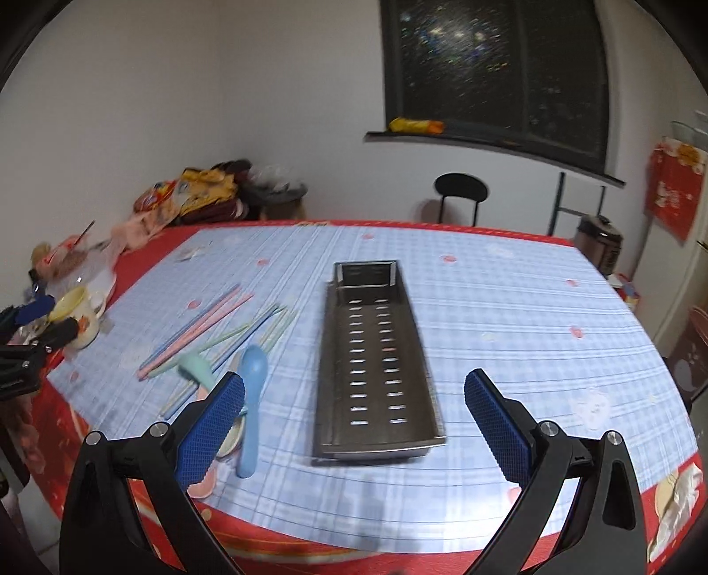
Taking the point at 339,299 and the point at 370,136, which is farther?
the point at 370,136

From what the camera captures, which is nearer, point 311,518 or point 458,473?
point 311,518

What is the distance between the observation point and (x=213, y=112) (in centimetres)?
102.1

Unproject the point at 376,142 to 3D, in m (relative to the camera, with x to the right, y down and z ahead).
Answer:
(0.114, -0.719, 1.149)

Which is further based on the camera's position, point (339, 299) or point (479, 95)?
point (479, 95)

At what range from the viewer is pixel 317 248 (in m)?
0.538

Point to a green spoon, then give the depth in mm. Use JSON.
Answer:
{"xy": [194, 367], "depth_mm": 263}

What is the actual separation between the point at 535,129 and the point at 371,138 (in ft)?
3.019

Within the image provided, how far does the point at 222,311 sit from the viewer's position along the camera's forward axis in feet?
1.259

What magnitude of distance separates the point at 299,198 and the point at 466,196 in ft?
2.534

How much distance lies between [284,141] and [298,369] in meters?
1.272

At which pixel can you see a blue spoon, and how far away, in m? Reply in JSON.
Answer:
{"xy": [252, 398], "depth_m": 0.244}

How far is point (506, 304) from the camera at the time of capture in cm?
36.7

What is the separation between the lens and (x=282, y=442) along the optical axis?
221 millimetres

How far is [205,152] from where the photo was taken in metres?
1.050

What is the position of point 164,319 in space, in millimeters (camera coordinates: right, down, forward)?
(-309, 42, 371)

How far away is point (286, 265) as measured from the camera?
49.0 cm

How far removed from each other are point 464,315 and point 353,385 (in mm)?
186

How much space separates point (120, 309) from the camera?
395 mm

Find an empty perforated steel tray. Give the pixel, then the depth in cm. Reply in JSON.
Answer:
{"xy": [376, 354], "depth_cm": 30.9}

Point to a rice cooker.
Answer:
[597,243]

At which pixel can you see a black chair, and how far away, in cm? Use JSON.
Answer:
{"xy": [460, 194], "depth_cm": 105.5}
